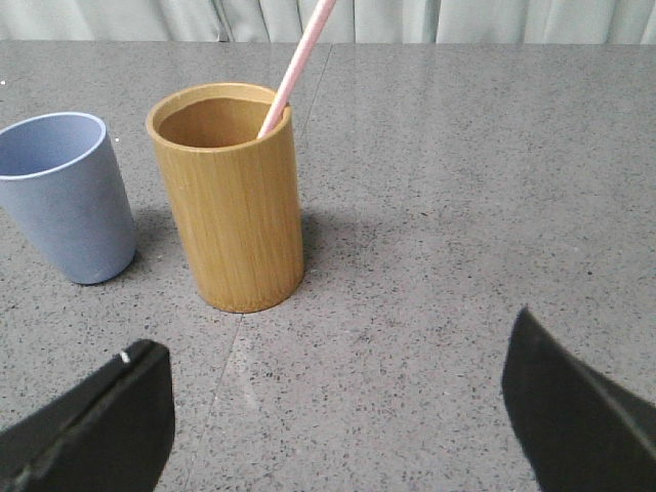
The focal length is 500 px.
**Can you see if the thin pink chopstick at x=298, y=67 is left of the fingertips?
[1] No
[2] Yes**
2

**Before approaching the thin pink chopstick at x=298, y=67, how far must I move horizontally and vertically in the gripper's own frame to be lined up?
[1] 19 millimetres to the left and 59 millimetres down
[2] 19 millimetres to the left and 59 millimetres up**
2

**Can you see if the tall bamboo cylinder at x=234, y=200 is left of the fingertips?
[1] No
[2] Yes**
2

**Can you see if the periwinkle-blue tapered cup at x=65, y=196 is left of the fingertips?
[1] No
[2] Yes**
2

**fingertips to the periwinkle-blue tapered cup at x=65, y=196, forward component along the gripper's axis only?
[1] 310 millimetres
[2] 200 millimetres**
2

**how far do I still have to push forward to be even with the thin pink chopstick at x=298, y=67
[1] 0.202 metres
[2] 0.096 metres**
1

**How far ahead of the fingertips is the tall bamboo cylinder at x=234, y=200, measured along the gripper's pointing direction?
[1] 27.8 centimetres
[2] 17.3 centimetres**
2

